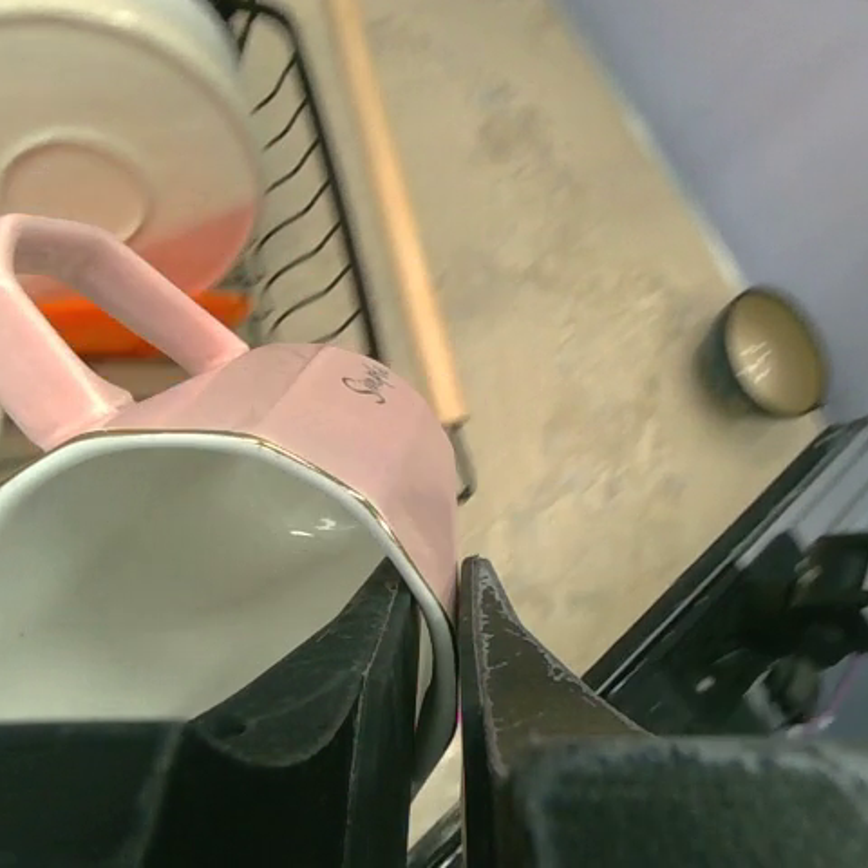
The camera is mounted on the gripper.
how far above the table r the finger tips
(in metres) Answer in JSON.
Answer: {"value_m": 0.383}
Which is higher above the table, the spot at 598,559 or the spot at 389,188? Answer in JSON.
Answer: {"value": "spot at 389,188"}
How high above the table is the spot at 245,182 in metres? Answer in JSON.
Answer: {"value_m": 0.121}
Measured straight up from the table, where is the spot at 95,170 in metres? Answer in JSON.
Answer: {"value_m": 0.123}
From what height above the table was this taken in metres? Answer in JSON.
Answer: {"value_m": 0.519}
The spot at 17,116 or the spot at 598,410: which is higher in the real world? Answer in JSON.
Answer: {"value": "spot at 17,116"}
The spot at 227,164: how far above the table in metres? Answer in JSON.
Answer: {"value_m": 0.130}
